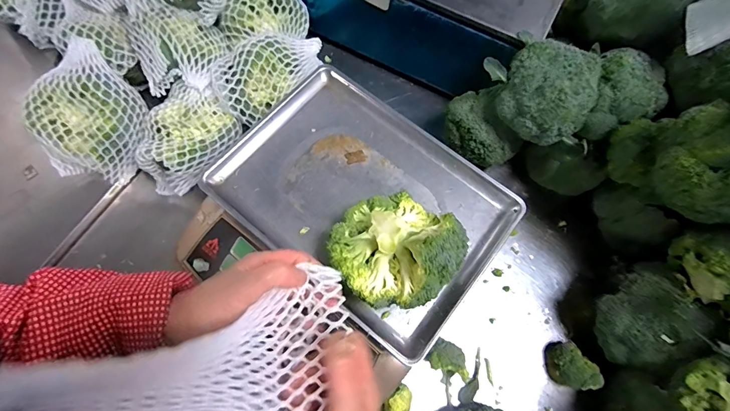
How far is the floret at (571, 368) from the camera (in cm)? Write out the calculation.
Opposite edges: (549, 343), (596, 389)
Real size ≈ 8.9 cm
Size in pixels = sqrt((596 - 549)^2 + (389 - 343)^2) = 66 px
Focal length ≈ 360 px
Depth = focal length * real size / size in pixels = 360 * 8.9 / 66 = 48.5 cm
